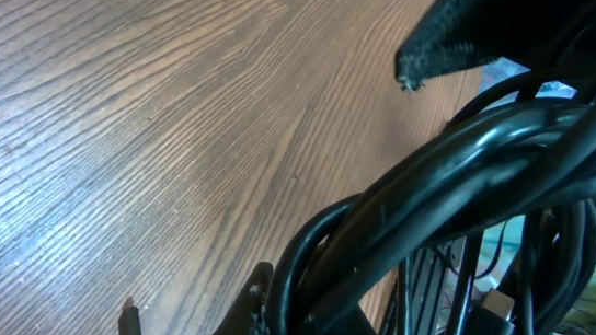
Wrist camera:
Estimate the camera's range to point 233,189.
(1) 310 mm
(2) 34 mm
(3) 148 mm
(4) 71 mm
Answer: (1) 310 mm
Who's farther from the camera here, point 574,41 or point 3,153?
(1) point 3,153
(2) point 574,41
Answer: (1) point 3,153
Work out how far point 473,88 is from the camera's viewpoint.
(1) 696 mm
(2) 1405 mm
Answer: (1) 696 mm
